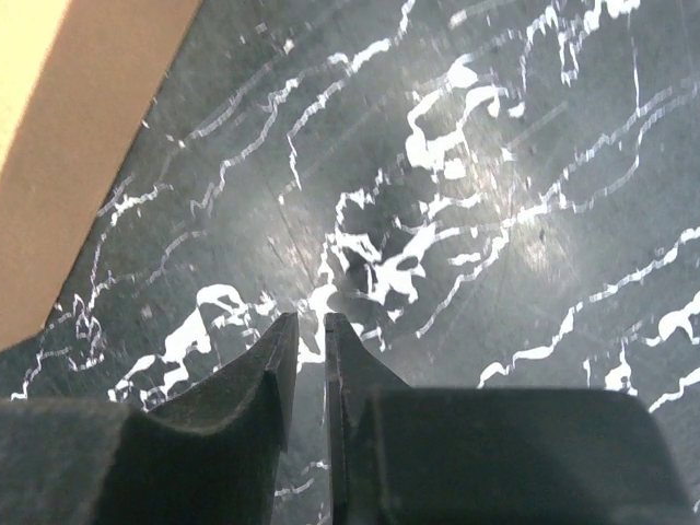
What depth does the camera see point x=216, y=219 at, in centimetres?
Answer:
~20.1 centimeters
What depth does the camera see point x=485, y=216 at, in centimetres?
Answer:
~18.8 centimeters
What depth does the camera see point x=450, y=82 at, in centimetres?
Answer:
~17.8 centimeters
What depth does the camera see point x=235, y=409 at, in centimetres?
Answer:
~7.1 centimeters
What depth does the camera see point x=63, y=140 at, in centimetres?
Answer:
~16.0 centimeters
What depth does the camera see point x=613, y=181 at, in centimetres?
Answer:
~18.0 centimeters
